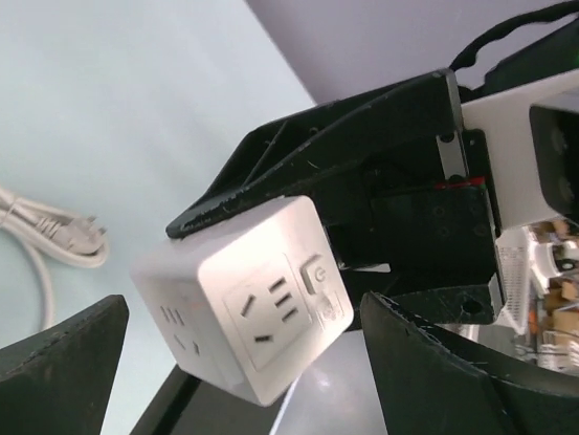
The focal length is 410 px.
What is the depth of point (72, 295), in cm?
38.9
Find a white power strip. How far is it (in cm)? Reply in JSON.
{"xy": [247, 301], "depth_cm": 13.6}
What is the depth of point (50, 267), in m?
0.380
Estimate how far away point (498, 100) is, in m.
0.159
